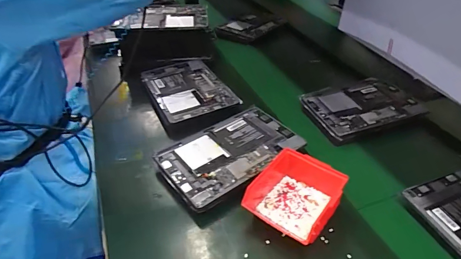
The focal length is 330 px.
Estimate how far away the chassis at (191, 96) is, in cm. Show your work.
Edges: (141, 74), (242, 103)
True span ≈ 26.2 cm
Span in pixels = √((242 - 141)² + (103 - 74)²) = 105 px
Distance from the camera = focal length × true span / span in pixels = 330 × 26.2 / 105 = 82.3 cm
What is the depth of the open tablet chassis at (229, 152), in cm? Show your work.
Edges: (172, 188), (278, 120)
True span ≈ 24.2 cm
Span in pixels = √((278 - 172)² + (188 - 120)²) = 126 px
Distance from the camera = focal length × true span / span in pixels = 330 × 24.2 / 126 = 63.4 cm
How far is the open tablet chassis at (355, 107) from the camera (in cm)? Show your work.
Edges: (299, 97), (428, 112)
True span ≈ 30.8 cm
Span in pixels = √((428 - 299)² + (112 - 97)²) = 130 px
Distance from the camera = focal length × true span / span in pixels = 330 × 30.8 / 130 = 78.2 cm
